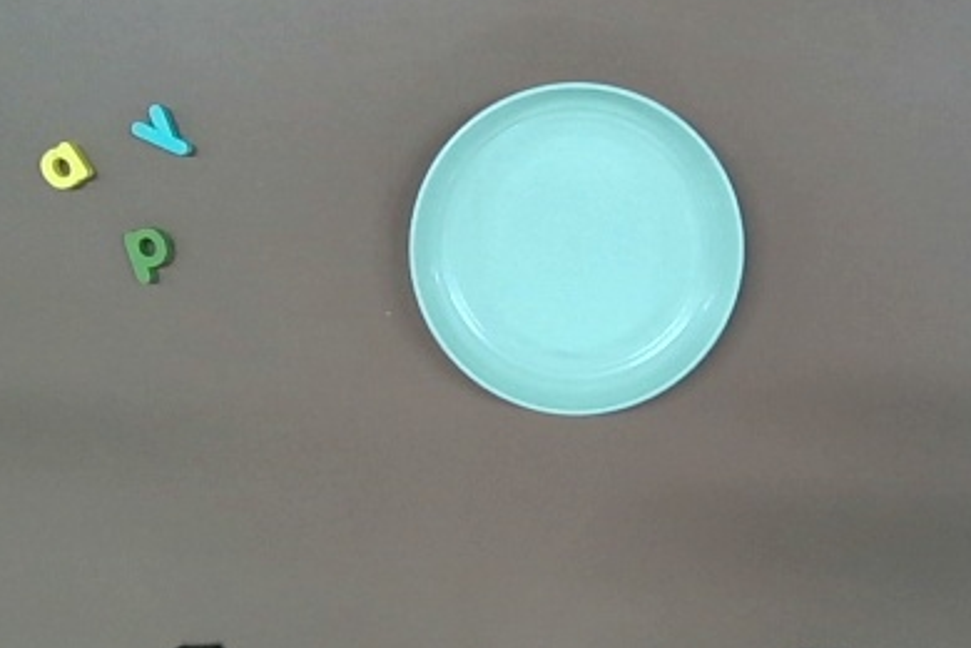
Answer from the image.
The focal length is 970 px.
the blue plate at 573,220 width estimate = 19.8 cm
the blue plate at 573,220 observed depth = 58.7 cm
